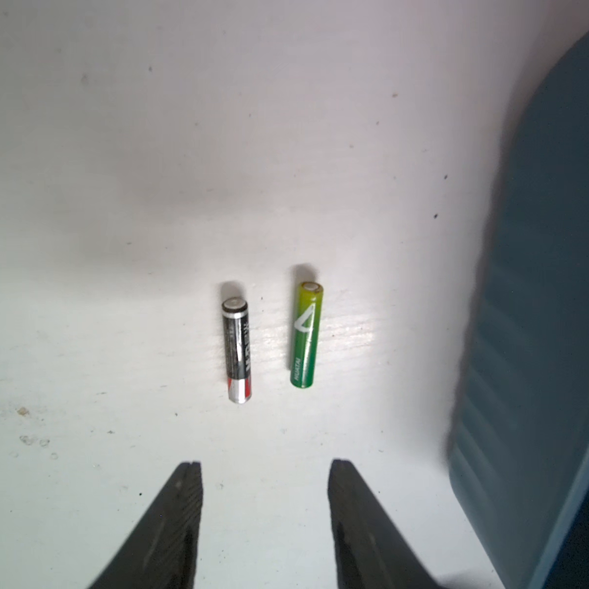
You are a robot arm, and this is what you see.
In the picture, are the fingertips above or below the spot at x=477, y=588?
above
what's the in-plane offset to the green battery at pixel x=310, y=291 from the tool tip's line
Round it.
right by 0.02m, up by 0.03m
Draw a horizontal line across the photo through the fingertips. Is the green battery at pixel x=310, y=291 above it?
yes
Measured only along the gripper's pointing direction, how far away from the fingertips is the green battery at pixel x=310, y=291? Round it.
around 0.05m
